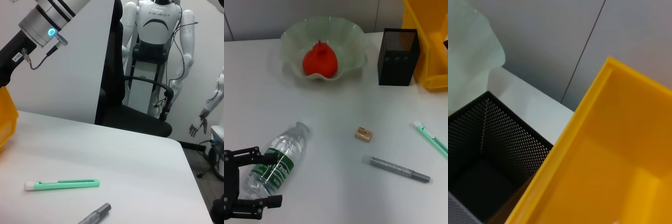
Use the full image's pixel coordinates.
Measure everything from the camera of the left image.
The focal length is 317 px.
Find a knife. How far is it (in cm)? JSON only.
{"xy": [62, 183], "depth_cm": 50.7}
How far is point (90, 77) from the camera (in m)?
0.868
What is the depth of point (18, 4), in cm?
82.6
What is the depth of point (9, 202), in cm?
45.1
